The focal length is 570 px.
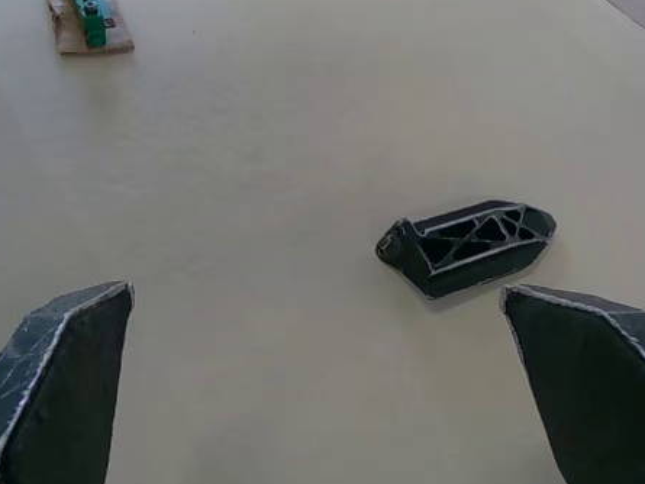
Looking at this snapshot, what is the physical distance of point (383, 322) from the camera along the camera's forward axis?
0.571 ft

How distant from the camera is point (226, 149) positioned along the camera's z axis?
20.5cm

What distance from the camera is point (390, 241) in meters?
0.185

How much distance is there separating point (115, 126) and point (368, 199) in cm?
9.6

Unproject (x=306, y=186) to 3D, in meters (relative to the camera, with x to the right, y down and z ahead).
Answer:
(-0.006, -0.020, 0.202)

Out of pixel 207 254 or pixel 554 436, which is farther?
pixel 207 254

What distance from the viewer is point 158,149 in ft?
0.653

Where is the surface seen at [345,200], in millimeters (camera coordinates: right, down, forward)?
(8, -14, 201)

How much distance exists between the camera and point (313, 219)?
194mm

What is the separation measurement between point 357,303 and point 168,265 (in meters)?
0.059

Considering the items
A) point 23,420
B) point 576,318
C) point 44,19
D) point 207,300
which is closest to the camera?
point 23,420

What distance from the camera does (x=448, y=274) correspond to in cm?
18.0

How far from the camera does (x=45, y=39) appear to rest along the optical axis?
8.77 inches

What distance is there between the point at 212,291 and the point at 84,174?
63 millimetres

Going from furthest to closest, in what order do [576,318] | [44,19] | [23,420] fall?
[44,19] → [576,318] → [23,420]

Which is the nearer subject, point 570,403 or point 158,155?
point 570,403

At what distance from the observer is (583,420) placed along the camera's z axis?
82 millimetres

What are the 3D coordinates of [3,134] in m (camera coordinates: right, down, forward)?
(-0.112, -0.038, 0.191)

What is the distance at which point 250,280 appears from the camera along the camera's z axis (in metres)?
0.174

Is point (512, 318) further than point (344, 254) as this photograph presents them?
No

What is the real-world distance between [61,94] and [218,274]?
0.325 feet

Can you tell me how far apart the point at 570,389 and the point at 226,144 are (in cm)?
15.2
